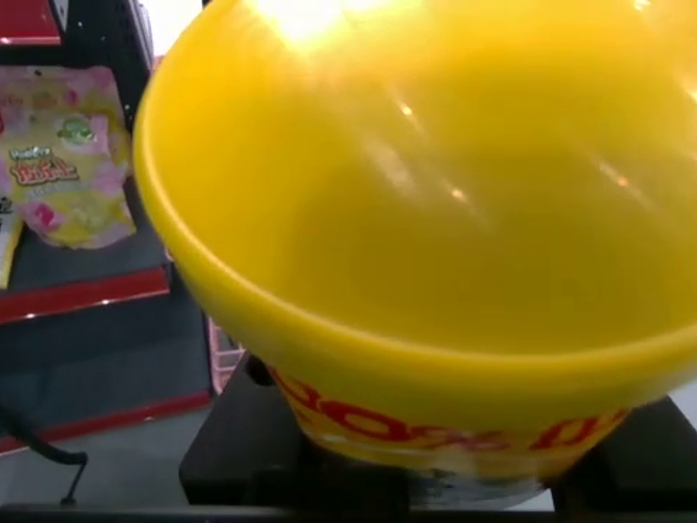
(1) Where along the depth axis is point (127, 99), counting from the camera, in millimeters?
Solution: Roughly 713 millimeters
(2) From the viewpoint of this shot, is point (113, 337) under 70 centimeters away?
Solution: No
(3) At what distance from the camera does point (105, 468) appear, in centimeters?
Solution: Roughly 105.7 centimeters
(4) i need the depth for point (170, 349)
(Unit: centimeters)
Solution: Roughly 108.6 centimeters
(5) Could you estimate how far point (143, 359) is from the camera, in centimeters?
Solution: Roughly 107.1 centimeters
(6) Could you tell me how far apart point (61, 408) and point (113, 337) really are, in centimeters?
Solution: Roughly 16.6 centimeters
